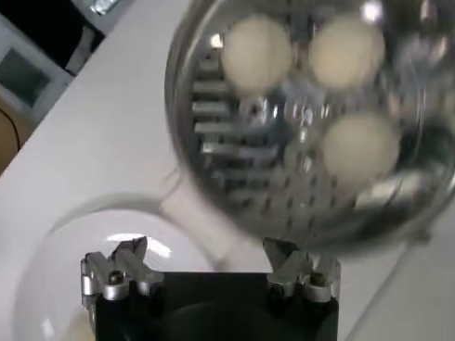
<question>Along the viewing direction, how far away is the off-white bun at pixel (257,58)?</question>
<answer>Close to 30.5 cm.</answer>
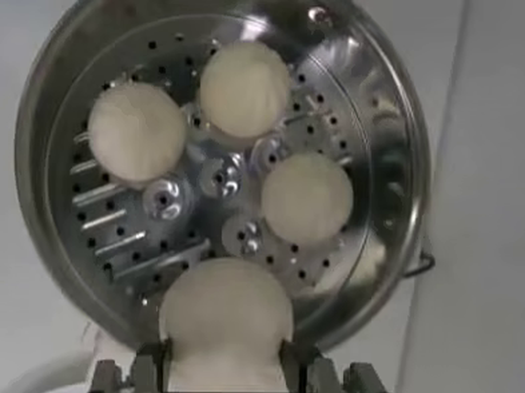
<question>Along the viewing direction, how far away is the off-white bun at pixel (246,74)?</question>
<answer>Close to 34.3 cm.</answer>
